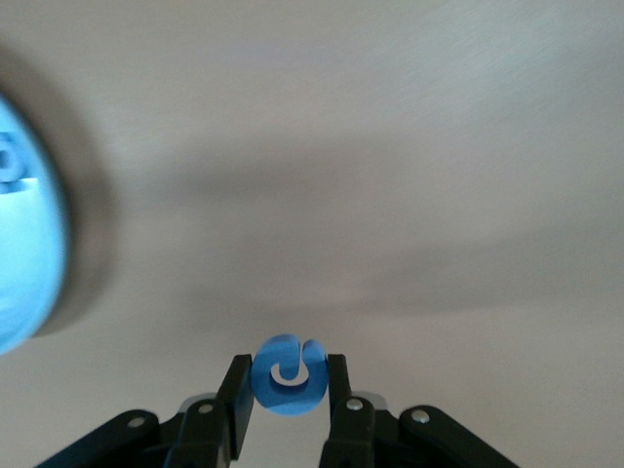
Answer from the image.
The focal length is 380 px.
* **the blue curled letter @ <287, 400> real width:** 29mm
* **estimated depth of the blue curled letter @ <287, 400>:** 142mm
